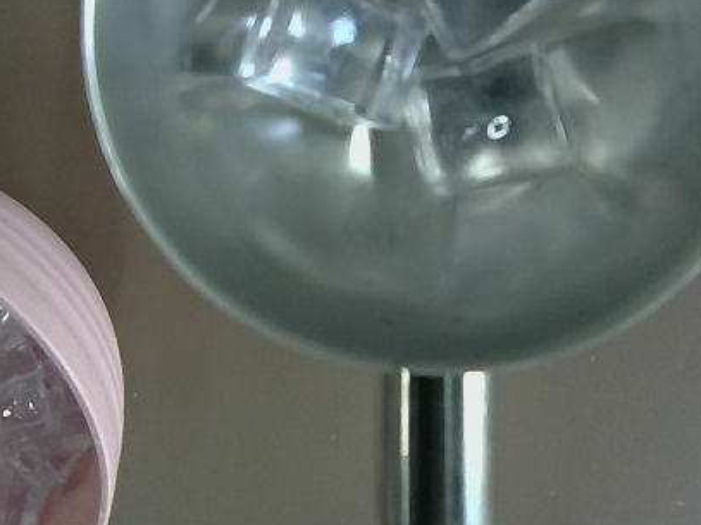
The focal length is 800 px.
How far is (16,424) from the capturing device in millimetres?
324

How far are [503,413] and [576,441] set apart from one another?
0.038 m

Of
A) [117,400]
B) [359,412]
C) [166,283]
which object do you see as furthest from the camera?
[359,412]

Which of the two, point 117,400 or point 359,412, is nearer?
point 117,400

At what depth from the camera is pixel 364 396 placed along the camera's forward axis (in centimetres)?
37.1

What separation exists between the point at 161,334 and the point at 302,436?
0.274ft

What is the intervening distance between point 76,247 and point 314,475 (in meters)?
0.159

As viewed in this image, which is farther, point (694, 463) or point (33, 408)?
point (694, 463)

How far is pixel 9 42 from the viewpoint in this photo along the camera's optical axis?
0.296 m

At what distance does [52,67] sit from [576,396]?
26.1 centimetres

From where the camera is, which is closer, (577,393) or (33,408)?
(33,408)

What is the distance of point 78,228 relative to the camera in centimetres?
33.6

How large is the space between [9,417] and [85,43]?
0.494 feet

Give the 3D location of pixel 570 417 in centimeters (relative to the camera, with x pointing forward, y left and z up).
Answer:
(36.9, -10.1, -7.1)

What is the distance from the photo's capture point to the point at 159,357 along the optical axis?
0.368 metres

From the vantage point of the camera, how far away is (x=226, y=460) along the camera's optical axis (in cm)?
39.7

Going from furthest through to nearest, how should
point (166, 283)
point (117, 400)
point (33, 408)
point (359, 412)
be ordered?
point (359, 412) → point (166, 283) → point (33, 408) → point (117, 400)

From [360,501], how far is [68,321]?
0.200 m

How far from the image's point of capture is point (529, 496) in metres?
0.395

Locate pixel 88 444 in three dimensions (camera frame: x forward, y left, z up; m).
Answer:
(0.332, 0.107, -0.074)

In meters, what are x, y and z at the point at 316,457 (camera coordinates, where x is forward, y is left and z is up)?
(0.392, 0.017, -0.094)

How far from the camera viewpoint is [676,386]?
0.356 meters

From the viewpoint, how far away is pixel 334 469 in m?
0.395
